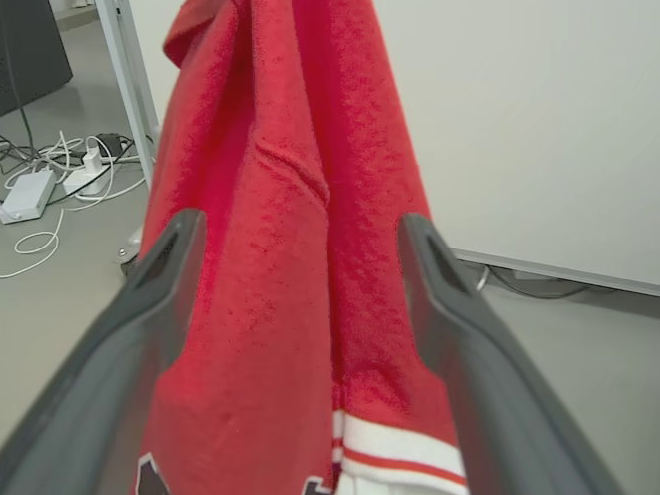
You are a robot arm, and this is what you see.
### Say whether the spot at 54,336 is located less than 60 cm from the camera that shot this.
no

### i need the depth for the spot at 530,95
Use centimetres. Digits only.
63.2

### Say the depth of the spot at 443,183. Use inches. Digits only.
29.9

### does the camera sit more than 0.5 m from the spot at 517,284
yes

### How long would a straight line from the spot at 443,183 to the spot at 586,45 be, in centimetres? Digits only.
26.9

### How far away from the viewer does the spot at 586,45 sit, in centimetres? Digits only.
57.4

